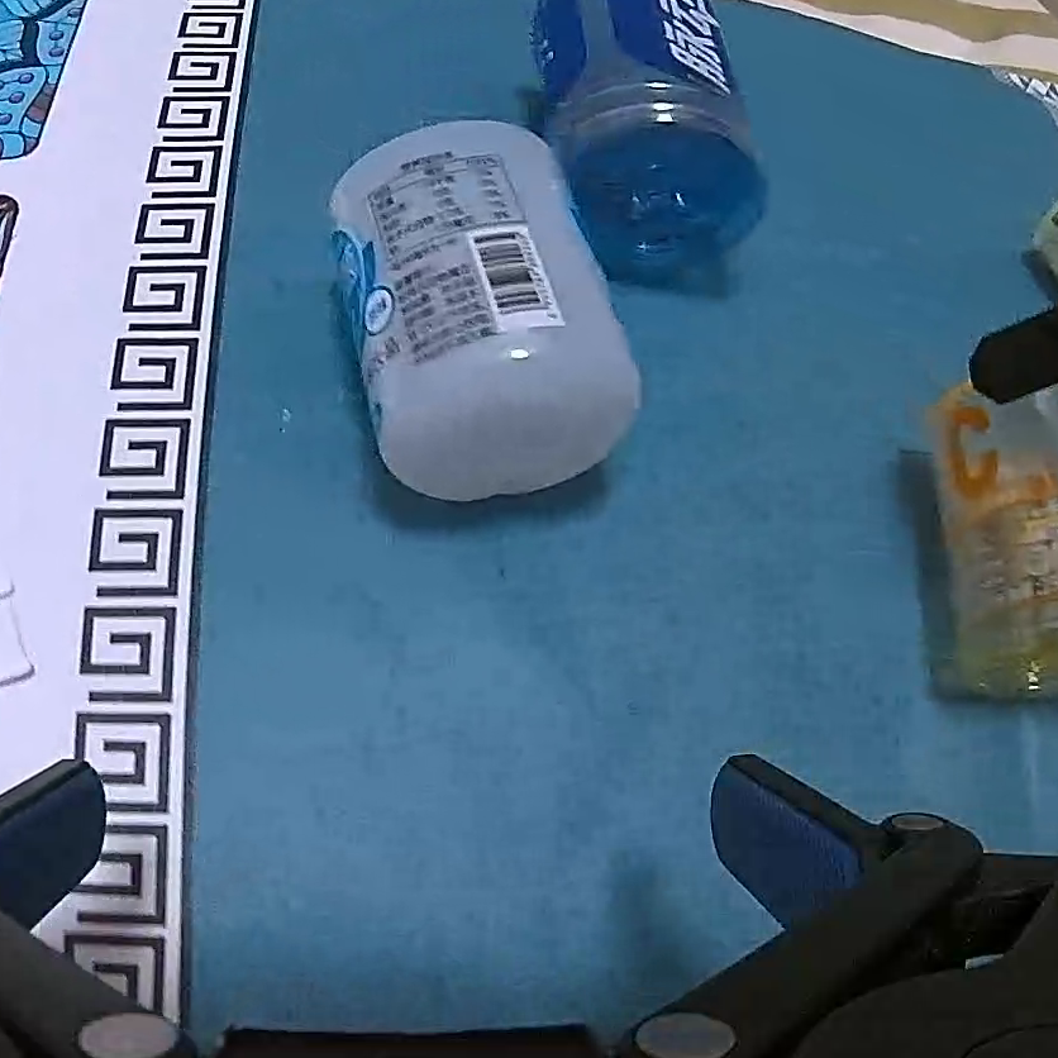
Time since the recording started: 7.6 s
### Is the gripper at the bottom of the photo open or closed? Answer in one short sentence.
The gripper is open.

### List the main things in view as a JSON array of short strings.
["white bottle with a barcode", "blue see-through bottle", "clear and yellow item with orange lettering", "blue-green mat with a patterned white border", "black gripper fingers"]

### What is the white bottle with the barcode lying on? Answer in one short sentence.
It is lying on a blue-green surface.

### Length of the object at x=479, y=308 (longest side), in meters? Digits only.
0.089

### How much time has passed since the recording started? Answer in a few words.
7.6 seconds

